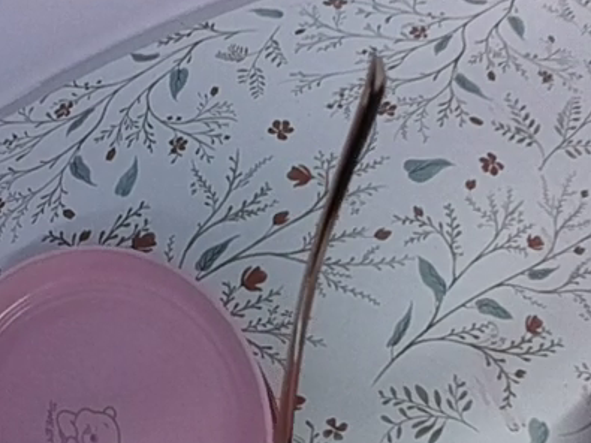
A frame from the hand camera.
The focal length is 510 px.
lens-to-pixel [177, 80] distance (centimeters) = 37
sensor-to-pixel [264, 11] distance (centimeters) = 40
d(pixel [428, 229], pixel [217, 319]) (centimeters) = 14
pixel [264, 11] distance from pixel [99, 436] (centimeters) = 34
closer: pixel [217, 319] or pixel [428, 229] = pixel [217, 319]
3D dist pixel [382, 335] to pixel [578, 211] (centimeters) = 16
